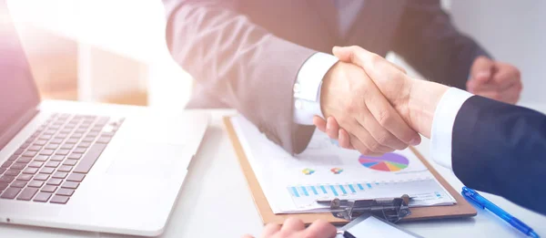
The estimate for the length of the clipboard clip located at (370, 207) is 3.5 inches.
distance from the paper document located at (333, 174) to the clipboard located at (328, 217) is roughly 3.6 inches
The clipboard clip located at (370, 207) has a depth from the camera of 28.1 inches.
